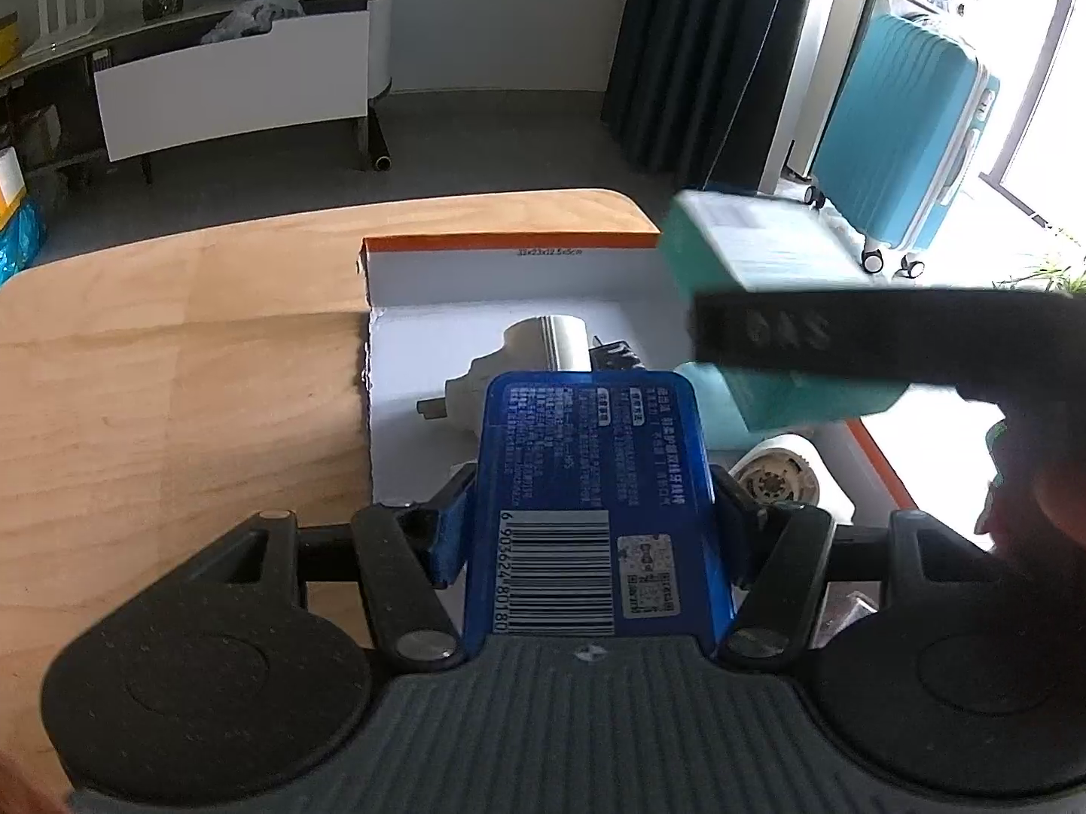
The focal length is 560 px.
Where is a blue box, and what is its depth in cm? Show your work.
Location: (590, 438)
Endpoints: (473, 516), (714, 509)
Apparent span = √((714 − 473)² + (516 − 509)²) = 241 px
Physical span ≈ 5.3 cm
Distance from the camera = focal length × physical span / apparent span = 560 × 5.3 / 241 = 12.3 cm
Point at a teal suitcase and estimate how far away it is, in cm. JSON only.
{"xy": [907, 120], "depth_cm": 105.7}
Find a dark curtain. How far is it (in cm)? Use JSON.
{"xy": [703, 22], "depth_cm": 110.0}
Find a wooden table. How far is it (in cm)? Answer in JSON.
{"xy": [184, 361], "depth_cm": 25.6}
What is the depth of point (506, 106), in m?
1.52
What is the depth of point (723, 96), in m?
1.10
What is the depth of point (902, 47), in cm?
104.3
